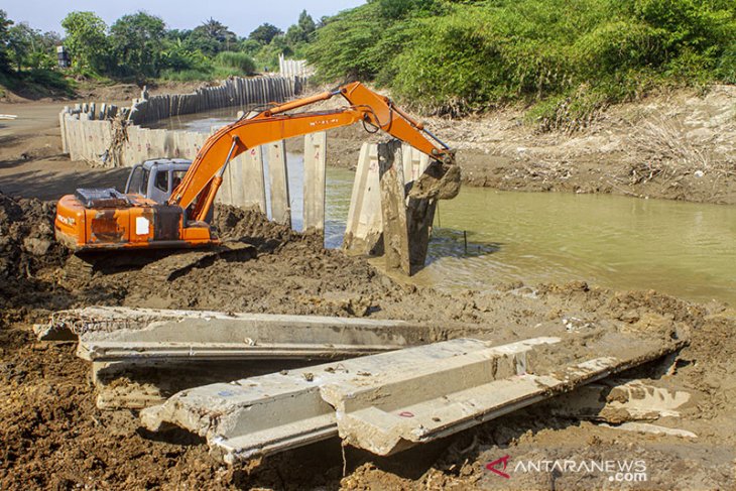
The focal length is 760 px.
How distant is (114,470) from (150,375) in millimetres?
943

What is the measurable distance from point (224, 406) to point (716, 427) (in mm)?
3692

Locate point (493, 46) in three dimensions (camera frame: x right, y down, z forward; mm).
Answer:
(4177, -6610, 25203)

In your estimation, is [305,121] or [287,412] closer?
[287,412]

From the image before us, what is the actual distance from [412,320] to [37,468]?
400 centimetres

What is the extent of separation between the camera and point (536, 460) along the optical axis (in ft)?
15.6

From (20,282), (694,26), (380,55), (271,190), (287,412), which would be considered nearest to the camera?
(287,412)

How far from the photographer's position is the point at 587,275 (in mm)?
10789

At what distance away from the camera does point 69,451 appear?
15.8 ft

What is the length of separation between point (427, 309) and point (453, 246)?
443 cm

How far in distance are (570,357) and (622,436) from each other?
0.77 meters

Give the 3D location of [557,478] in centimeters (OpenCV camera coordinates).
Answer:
(115, 142, 460)

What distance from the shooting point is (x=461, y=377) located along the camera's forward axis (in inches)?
205

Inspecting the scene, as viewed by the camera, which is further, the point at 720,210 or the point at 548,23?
the point at 548,23

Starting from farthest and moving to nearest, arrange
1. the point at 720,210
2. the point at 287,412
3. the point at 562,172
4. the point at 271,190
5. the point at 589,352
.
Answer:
the point at 562,172 → the point at 720,210 → the point at 271,190 → the point at 589,352 → the point at 287,412

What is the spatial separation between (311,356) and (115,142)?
13.7m

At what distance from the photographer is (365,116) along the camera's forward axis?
10391 mm

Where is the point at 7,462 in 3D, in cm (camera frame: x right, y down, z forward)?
(-222, 134, 466)

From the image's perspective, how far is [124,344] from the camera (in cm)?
523

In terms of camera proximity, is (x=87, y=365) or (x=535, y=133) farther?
(x=535, y=133)

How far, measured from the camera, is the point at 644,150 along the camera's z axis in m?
17.6

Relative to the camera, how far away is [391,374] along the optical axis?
5020mm

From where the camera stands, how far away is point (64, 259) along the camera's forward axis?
33.3ft
